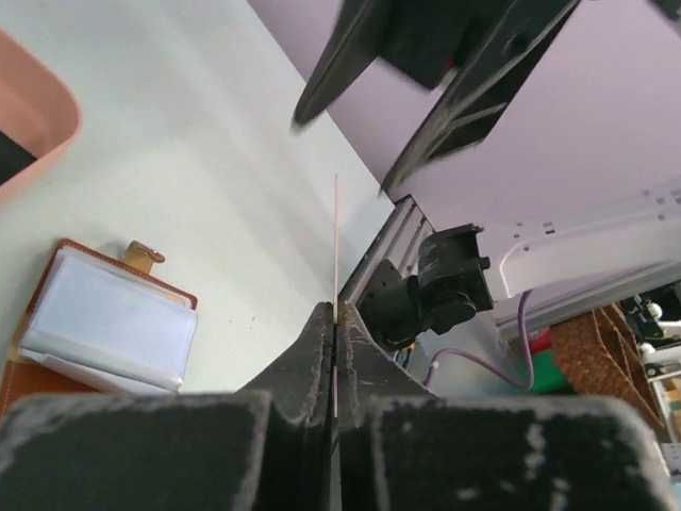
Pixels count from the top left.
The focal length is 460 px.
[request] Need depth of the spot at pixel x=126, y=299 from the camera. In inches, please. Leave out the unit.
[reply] 11.5
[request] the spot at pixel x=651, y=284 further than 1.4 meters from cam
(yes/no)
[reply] no
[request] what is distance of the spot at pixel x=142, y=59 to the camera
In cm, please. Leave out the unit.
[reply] 43.0
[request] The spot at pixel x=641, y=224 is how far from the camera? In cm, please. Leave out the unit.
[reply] 37.3
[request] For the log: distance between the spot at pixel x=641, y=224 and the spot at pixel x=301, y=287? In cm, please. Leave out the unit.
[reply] 30.6
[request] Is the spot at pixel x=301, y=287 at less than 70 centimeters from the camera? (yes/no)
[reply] yes
